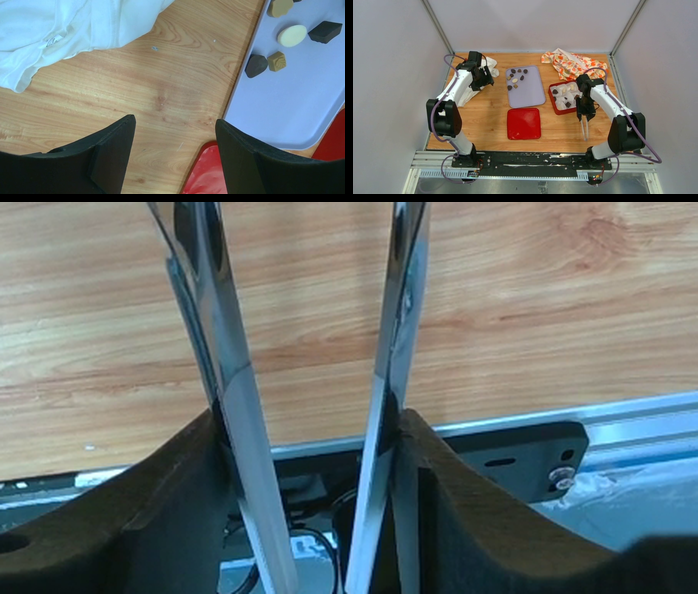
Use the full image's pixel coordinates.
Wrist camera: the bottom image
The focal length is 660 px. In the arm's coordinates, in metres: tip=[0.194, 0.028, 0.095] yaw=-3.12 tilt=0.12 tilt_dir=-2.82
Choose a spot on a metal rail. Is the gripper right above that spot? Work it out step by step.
Metal rail: at (694, 417)
Going straight down, the gripper lands at: (288, 203)
Offset right in the image: about 0.202 m
Offset up in the image: about -0.158 m
Image right, in the arm's axes = (cos(yaw), sin(yaw)) = (cos(-3.12), sin(-3.12)) = (-1.000, -0.022)
Image up, in the arm's axes = (-sin(yaw), cos(yaw)) = (0.022, -1.000)
Move = offset right * image right + offset up * image up = 0.202 * (-1.000, -0.022) + (-0.158) * (0.022, -1.000) = (-0.205, 0.154) m
Target = tip + move = (0.194, 0.028) + (-0.205, 0.154) = (-0.011, 0.182) m
Length of the move = sqrt((-0.205)^2 + 0.154^2) = 0.256 m
Lined up (within 0.02 m)? 0.256 >= 0.02, so no
